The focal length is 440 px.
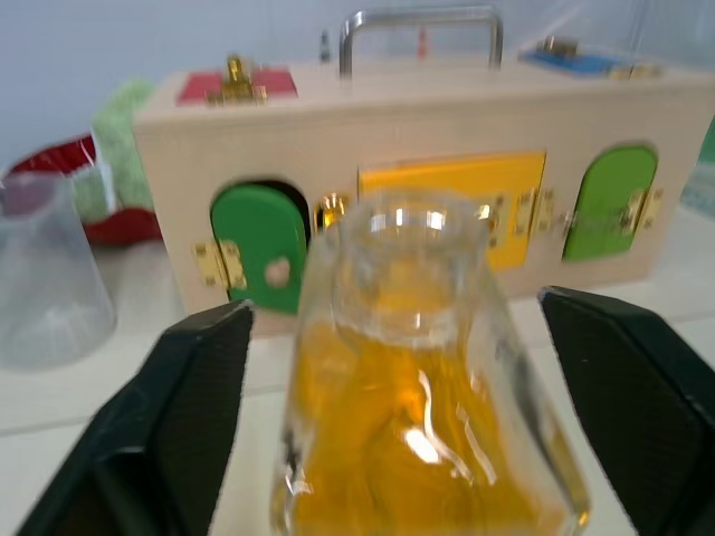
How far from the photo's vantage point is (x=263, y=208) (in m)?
0.207

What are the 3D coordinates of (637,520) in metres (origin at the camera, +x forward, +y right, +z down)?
(0.068, 0.044, 0.039)

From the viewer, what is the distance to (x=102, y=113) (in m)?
0.426

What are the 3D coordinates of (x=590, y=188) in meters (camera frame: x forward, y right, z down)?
(0.248, 0.132, -0.046)

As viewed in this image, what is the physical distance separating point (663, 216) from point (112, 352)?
1.125 ft

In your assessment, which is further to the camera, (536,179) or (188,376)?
(536,179)

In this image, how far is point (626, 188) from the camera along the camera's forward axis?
252mm

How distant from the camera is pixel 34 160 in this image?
393 mm

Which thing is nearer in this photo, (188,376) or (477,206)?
(188,376)

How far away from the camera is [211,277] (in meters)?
0.229

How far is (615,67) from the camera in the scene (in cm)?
25.9

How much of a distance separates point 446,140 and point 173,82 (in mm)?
158

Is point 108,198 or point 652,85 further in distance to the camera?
point 108,198

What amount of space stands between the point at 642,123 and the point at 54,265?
32.3cm

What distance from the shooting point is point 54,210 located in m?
0.217

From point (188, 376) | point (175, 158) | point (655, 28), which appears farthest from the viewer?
point (655, 28)

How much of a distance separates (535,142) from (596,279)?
11.1 cm

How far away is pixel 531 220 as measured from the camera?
25.1cm

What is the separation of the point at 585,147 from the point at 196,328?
235mm

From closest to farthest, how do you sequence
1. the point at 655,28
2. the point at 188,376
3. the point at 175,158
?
the point at 188,376, the point at 175,158, the point at 655,28

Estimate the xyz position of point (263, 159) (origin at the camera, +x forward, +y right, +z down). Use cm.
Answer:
(20.8, -4.5, -5.2)

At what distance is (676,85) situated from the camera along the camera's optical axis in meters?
0.231

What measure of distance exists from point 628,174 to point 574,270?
0.065m
